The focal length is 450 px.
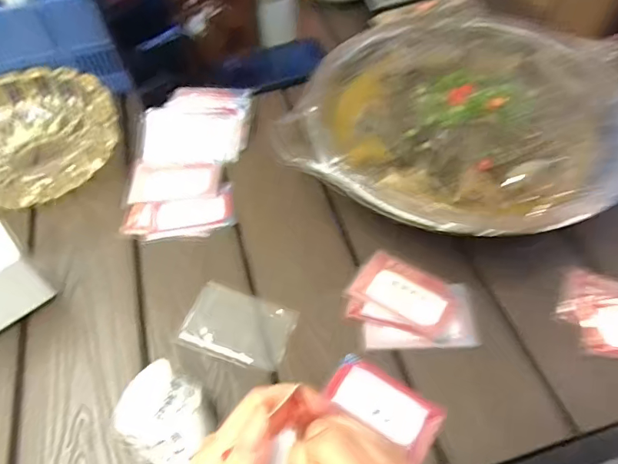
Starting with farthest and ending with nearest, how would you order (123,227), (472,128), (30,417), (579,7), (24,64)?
(579,7), (24,64), (123,227), (472,128), (30,417)

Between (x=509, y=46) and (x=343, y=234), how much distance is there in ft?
0.919

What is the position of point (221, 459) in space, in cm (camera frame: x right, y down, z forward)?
(-4.3, 11.3, 22.6)

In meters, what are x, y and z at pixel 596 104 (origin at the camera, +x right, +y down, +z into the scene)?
(0.277, -0.123, 0.437)

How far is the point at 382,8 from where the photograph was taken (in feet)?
2.102

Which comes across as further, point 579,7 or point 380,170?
point 579,7

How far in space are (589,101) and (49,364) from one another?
0.550 meters

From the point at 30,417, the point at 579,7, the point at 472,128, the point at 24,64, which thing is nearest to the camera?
the point at 30,417

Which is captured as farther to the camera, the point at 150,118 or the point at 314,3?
the point at 314,3

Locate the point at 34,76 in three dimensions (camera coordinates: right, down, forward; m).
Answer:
(-0.321, -0.182, 0.532)

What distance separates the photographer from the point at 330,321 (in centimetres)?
39.0

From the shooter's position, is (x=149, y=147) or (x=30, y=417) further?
(x=149, y=147)

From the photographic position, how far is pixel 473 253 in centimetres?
42.2

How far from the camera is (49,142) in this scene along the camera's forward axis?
542mm

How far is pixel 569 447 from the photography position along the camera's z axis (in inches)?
12.89

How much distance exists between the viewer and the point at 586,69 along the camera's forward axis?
0.466m

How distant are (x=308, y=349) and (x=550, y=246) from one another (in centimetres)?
24.1

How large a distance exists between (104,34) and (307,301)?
0.379 metres

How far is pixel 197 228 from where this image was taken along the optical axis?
1.510ft

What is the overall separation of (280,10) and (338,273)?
39.6cm

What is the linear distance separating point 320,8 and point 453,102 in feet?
1.155

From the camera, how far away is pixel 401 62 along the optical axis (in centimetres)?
49.6

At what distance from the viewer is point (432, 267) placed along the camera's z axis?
0.418 meters
